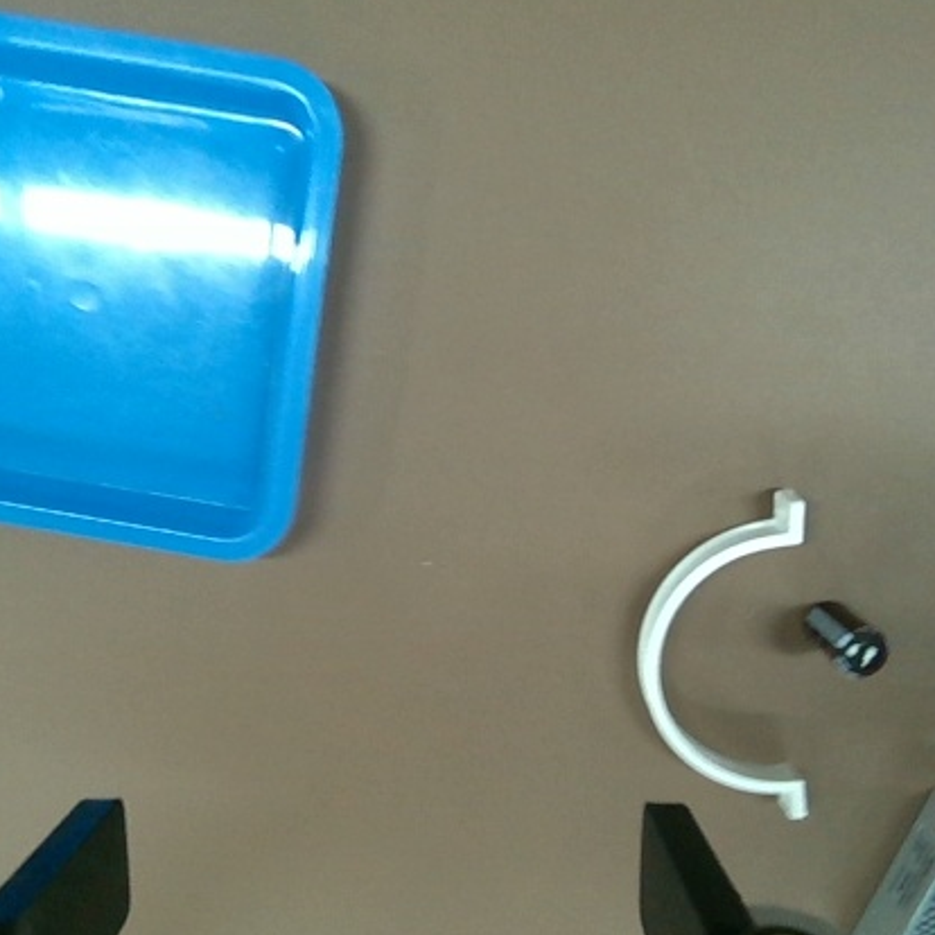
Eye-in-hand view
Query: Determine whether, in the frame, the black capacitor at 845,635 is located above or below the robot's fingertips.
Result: Above
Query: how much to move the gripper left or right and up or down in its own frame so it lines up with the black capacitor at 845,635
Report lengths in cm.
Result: Right: 23.0 cm, down: 2.7 cm
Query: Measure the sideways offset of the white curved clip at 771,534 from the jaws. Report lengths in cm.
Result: Right: 19.5 cm
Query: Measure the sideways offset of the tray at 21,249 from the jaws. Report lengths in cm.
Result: Left: 22.4 cm
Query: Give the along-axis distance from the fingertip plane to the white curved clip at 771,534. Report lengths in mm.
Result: 328 mm
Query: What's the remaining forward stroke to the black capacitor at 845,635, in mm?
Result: 307 mm
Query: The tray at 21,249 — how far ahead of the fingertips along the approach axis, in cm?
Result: 34.0 cm
